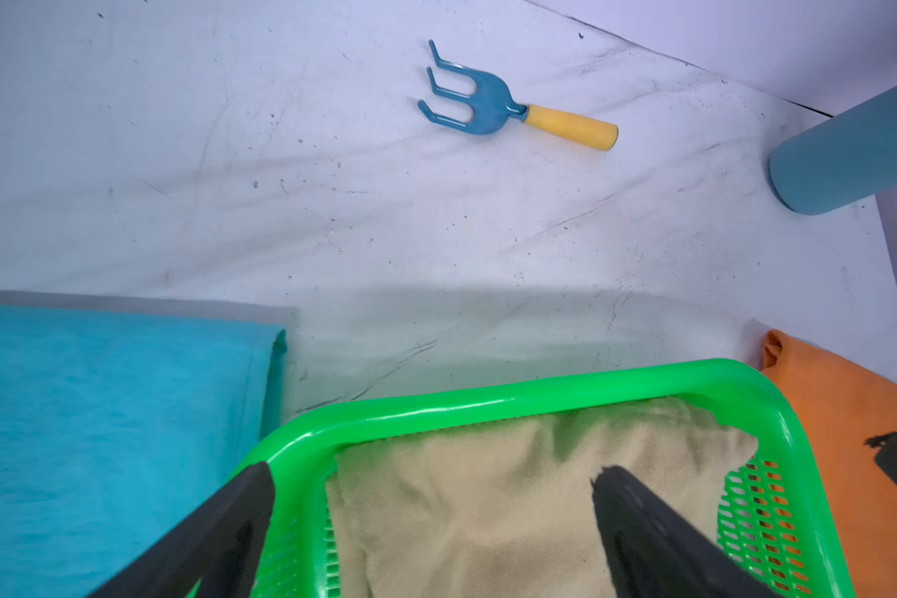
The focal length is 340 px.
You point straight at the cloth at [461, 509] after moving 1 cm to the right and 11 cm down.
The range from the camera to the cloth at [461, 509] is 20 cm.
